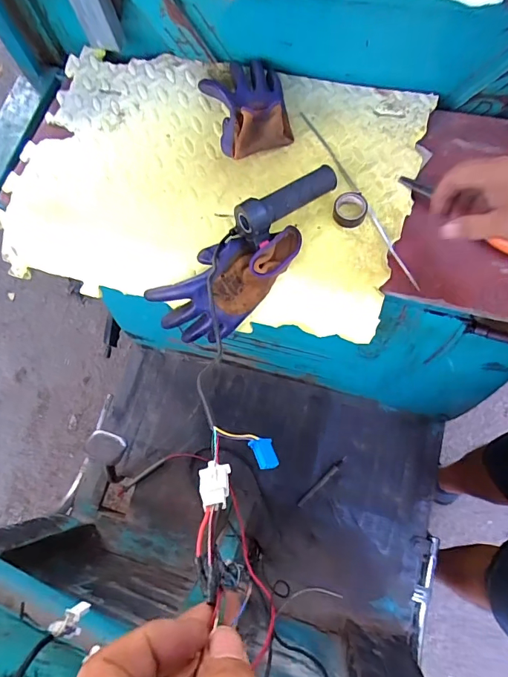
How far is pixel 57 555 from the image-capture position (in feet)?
2.512

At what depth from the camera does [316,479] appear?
0.889 metres

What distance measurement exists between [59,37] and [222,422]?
773 millimetres

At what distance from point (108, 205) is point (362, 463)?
26.75 inches

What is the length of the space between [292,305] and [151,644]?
0.453 metres

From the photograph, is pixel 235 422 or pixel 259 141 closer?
pixel 259 141

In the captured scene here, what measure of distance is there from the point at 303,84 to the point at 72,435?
109.4 cm

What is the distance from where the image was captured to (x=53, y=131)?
0.690m

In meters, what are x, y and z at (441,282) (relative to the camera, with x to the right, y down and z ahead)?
(0.245, -0.073, 0.560)

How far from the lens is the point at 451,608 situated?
3.589 feet

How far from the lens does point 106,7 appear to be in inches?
23.65

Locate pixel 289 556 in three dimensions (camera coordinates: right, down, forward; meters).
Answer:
(0.070, 0.432, 0.849)

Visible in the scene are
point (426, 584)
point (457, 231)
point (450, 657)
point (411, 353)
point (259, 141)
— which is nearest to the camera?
point (457, 231)

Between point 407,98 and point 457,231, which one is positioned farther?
point 407,98

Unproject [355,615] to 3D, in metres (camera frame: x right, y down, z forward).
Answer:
(0.187, 0.510, 0.789)

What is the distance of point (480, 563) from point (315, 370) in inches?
18.63

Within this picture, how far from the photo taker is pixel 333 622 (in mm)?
794

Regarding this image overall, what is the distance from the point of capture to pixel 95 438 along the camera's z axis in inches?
32.80

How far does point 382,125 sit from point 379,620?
2.767ft

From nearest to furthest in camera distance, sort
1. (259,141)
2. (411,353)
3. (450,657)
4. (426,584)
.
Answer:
1. (259,141)
2. (411,353)
3. (426,584)
4. (450,657)

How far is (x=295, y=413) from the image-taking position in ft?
3.102

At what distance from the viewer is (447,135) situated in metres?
0.617

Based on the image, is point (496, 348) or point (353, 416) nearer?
point (496, 348)
